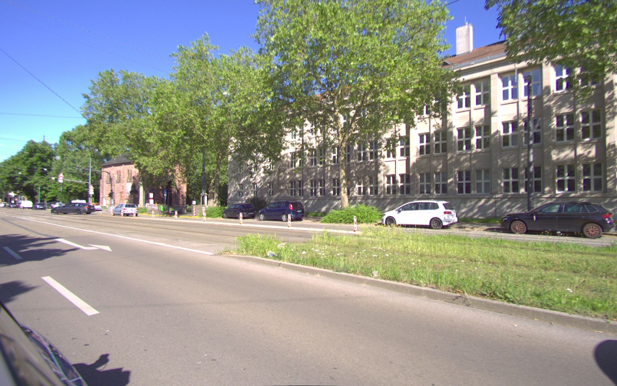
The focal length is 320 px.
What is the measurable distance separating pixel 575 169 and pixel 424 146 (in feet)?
41.2

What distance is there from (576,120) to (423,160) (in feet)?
35.1

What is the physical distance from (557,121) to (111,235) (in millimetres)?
28596

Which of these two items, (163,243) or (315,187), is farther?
(315,187)

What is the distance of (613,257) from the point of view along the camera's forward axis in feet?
23.5

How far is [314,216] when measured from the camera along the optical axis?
1191 inches

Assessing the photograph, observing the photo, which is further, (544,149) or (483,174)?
(483,174)

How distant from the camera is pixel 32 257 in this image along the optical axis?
26.6 ft

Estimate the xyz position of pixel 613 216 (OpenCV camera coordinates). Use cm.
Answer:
(1260, 96, 1304)

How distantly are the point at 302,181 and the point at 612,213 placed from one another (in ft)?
95.0

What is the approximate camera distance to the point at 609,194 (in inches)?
806

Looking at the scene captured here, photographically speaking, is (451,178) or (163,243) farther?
(451,178)

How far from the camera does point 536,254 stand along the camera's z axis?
7.12m

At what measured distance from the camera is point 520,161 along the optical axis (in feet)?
78.7

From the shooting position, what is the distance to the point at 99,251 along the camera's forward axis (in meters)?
8.96

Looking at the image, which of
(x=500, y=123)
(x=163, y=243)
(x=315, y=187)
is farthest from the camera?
(x=315, y=187)

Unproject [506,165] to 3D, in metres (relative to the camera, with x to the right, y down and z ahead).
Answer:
(15.60, -2.00, 24.68)

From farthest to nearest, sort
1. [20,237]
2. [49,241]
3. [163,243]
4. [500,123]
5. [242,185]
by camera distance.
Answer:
1. [242,185]
2. [500,123]
3. [20,237]
4. [49,241]
5. [163,243]

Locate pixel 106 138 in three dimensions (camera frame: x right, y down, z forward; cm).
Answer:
(-2507, -658, 4073)

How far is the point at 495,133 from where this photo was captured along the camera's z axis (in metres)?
25.0

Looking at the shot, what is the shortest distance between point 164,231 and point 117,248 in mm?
6182

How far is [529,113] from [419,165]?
885cm

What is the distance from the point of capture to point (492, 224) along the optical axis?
19800 millimetres
